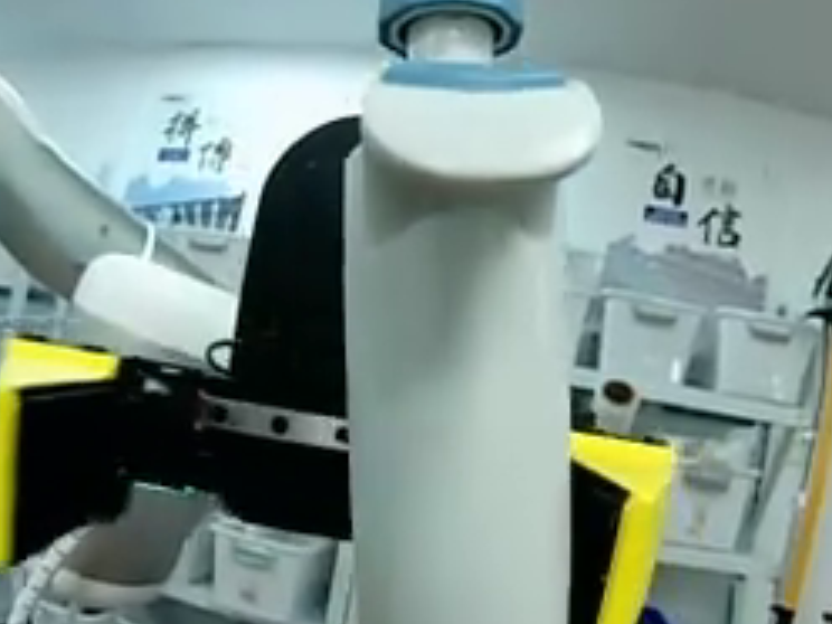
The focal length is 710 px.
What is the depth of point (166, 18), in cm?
254.9
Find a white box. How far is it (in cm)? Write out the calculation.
Location: (266, 575)
Endpoints: (214, 561), (326, 585)
Size in pixels = sqrt((326 - 214)^2 + (585 - 561)^2) = 115 px
Actual size ≈ 31.8 cm
Distance from the camera = focal length * actual size / size in pixels = 710 * 31.8 / 115 = 196.3 cm
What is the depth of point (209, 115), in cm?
267.3
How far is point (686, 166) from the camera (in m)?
2.427
